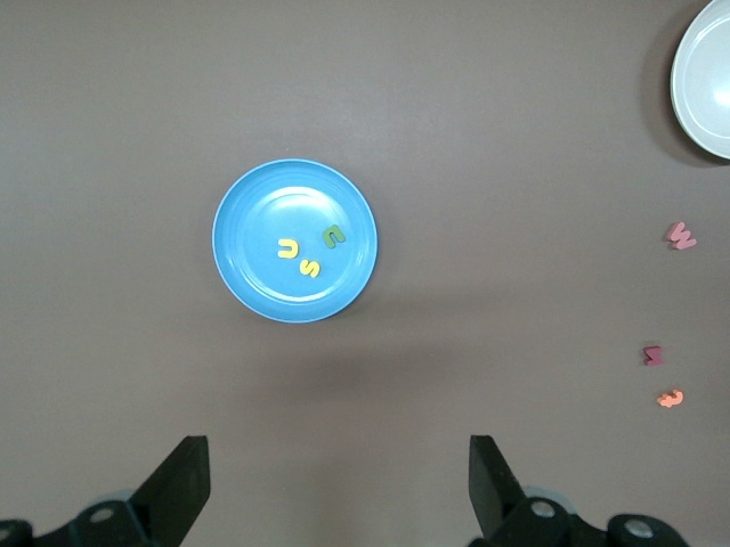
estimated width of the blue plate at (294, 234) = 19.7 centimeters
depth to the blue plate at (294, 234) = 54.7 centimeters
